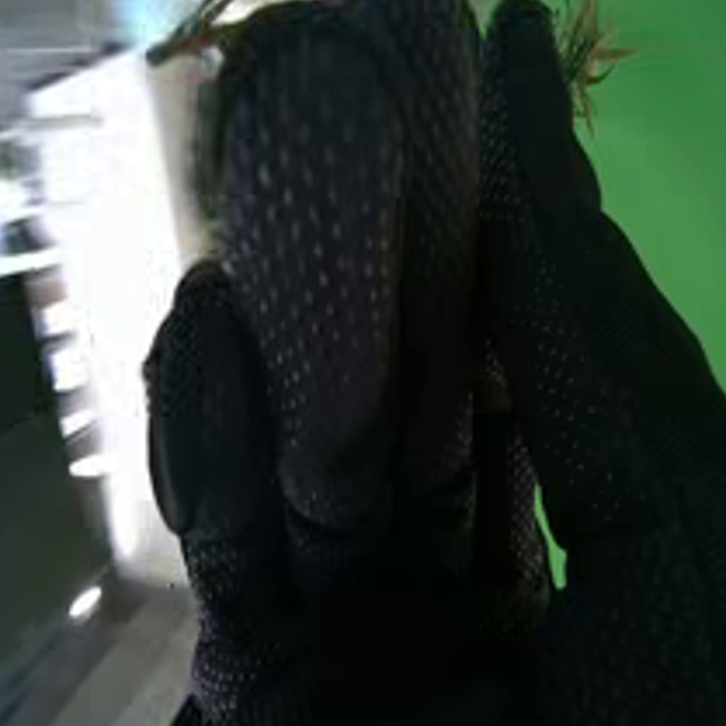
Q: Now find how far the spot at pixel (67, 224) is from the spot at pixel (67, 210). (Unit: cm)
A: Just about 5.7 centimeters.
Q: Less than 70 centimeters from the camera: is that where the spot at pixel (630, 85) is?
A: no
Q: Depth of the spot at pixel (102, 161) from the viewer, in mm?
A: Roughly 2803 millimeters from the viewpoint.
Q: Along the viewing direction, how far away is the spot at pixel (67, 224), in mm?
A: That's 2934 millimeters.
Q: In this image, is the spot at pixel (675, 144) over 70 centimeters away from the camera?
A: yes
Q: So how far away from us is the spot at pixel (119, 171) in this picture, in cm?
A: About 278.1 centimeters.
